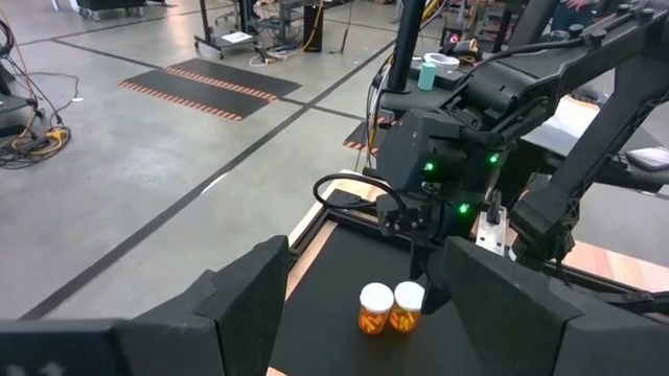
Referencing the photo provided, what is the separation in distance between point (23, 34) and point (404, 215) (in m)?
5.49

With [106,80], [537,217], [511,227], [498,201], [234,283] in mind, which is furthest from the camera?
[106,80]

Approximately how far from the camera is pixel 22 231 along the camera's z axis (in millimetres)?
1666

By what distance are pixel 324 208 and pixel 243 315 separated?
0.61m

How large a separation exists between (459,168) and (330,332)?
0.30m

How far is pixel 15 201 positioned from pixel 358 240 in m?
2.16

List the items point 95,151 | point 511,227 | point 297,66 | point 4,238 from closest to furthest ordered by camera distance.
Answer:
1. point 511,227
2. point 4,238
3. point 95,151
4. point 297,66

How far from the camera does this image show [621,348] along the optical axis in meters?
0.05

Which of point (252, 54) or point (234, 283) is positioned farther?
point (252, 54)

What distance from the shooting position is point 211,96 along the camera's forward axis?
3045 mm

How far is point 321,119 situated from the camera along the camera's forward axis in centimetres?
283.3

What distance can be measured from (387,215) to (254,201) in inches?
67.04

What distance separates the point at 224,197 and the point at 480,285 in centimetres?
201.9

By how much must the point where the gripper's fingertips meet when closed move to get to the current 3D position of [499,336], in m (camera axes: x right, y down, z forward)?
(0.027, 0.014, -0.033)

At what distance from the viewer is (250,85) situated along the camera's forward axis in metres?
3.30

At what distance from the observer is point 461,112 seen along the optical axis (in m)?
0.33

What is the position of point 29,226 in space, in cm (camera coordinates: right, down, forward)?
(-155.6, 17.7, 169.3)

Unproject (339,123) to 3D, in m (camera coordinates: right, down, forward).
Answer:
(0.014, -0.558, 2.805)

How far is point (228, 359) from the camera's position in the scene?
0.06 m

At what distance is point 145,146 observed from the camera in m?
2.34

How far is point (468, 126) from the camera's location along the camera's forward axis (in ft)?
1.05

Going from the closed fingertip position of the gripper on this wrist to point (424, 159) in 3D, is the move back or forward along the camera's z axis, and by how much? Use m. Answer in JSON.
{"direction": "forward", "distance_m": 0.194}

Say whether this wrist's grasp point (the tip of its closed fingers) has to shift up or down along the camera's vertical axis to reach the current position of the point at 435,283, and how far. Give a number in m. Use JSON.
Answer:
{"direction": "down", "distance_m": 0.074}

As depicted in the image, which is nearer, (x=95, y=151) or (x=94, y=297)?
(x=94, y=297)

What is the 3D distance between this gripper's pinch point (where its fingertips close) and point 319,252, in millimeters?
505

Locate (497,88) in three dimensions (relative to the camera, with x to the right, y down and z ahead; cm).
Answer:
(14.7, -9.5, 31.1)

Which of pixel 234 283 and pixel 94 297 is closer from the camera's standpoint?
pixel 234 283
